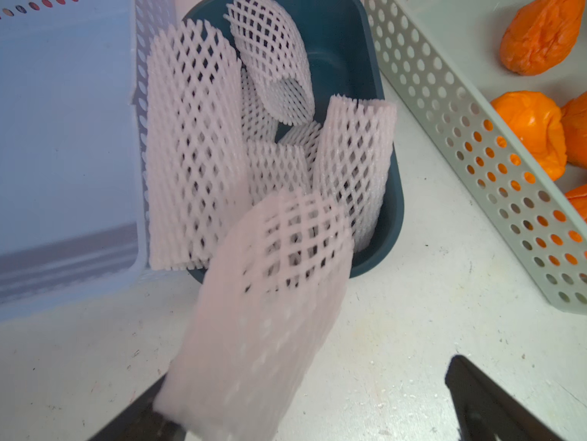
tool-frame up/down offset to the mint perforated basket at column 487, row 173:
Up 2.9 centimeters.
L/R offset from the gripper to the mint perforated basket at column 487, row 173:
Right 13.4 centimeters.
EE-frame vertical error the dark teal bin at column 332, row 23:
Up 13.9 centimeters.
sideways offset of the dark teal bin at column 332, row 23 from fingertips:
Right 0.9 centimeters.
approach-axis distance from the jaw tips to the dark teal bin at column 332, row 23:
24.0 centimeters.
